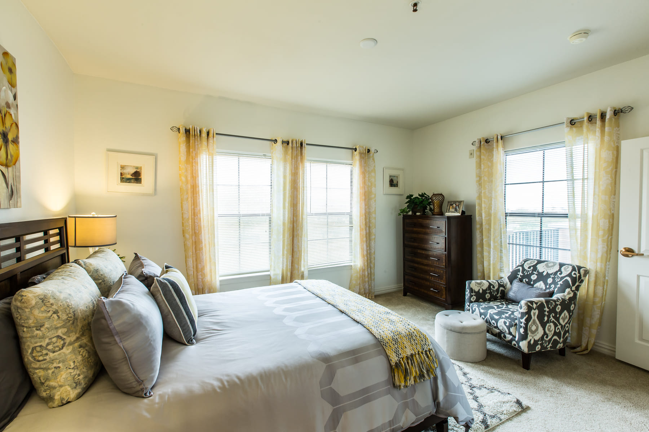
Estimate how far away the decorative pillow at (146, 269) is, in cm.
192.9
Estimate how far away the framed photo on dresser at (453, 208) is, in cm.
412.1
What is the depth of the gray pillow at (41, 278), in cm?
151.9
